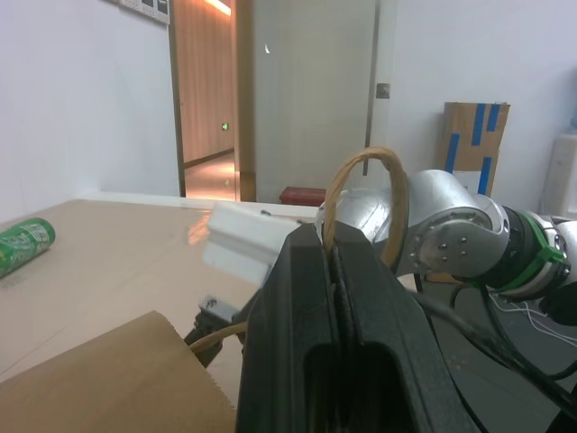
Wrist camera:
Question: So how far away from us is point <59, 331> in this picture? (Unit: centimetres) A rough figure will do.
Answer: About 37 cm

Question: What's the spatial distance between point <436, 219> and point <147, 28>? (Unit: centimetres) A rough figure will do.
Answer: About 116 cm

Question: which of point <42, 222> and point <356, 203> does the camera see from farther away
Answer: Point <42, 222>

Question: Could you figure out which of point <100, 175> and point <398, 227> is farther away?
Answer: Point <100, 175>

